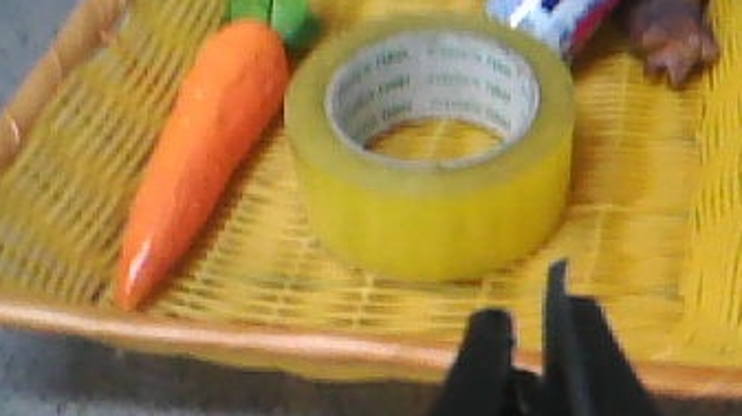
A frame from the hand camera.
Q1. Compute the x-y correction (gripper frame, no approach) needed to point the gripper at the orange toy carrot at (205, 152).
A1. Left by 12.4 centimetres; down by 9.6 centimetres.

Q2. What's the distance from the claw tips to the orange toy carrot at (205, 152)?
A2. Approximately 32.3 centimetres.

